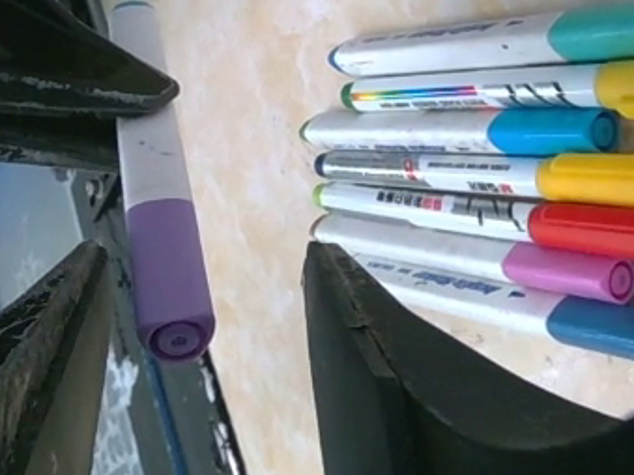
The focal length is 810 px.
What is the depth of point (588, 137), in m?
0.185
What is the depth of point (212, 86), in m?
0.373
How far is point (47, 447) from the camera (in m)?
0.085
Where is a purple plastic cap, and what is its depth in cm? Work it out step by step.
Location: (176, 320)
Endpoints: (134, 286), (204, 274)
Apparent span = √((204 - 134)² + (286 - 274)²) = 71 px
Real span ≈ 1.1 cm
Depth = focal length × real span / apparent span = 810 × 1.1 / 71 = 12.5 cm
